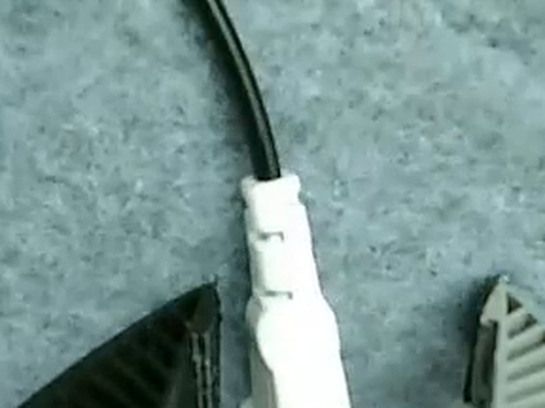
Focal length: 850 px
the surface at (422, 212) depth from viewpoint = 11.6 centimeters
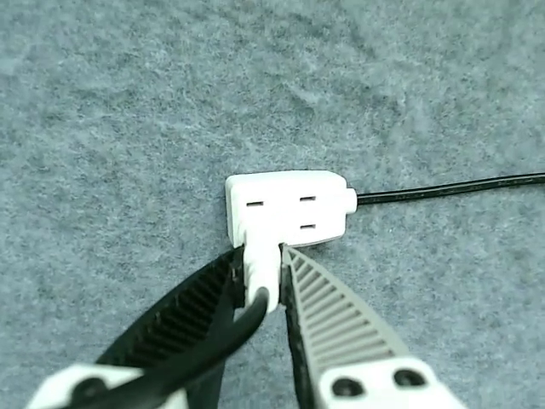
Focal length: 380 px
the surface at (494, 76) depth from viewpoint = 17.6 centimeters
